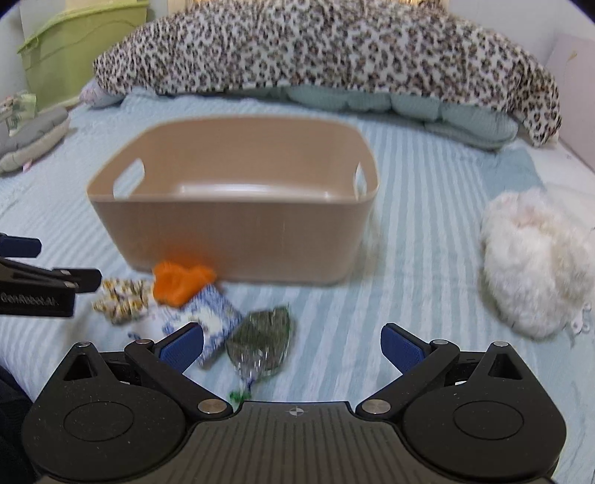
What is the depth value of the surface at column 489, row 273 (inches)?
Approx. 10.0in

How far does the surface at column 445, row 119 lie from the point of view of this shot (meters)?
Approx. 0.622m

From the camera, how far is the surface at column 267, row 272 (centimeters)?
Approx. 27.3cm

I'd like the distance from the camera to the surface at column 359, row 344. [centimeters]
Approx. 25.1cm

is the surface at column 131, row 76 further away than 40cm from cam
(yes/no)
Yes

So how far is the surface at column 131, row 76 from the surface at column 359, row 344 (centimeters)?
Approx. 103.5cm

